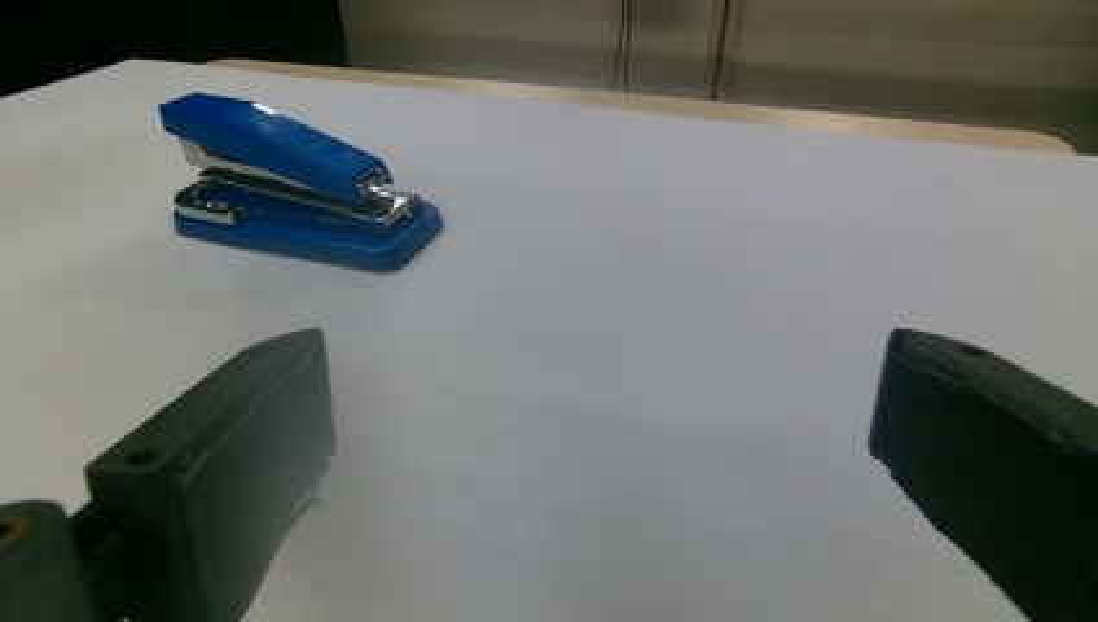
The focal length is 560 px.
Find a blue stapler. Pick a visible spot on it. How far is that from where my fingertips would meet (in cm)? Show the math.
Where the fingertips would meet: at (592, 353), depth ≈ 11.2 cm
Blue stapler: at (291, 198), depth ≈ 25.7 cm
Forward = object depth − fingertip depth = 25.7 − 11.2 = 14.5 cm
Right of the fingertips ≈ -12.6 cm
Down from the fingertips ≈ -6.0 cm
Distance = √(forward² + right² + down²) = √(14.5² + (-12.6)² + (-6.0)²) = 20.1 cm
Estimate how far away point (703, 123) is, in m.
0.368
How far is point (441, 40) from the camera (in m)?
1.498
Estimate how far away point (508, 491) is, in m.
0.158
